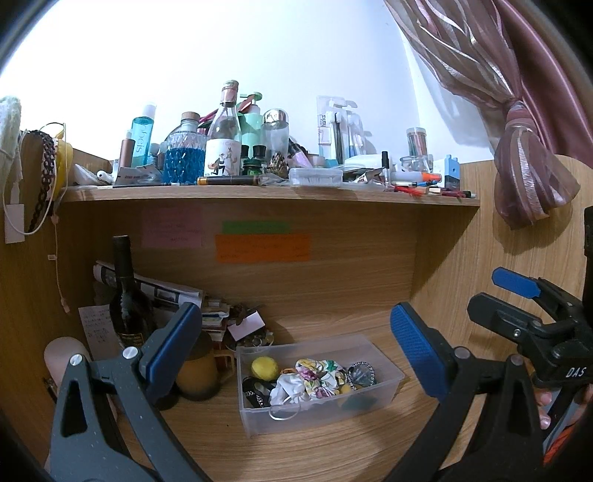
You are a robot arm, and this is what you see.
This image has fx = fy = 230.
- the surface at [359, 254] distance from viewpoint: 21.6in
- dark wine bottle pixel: [126, 297]
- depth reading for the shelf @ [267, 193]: 10.4in
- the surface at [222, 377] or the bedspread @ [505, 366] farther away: not in this picture
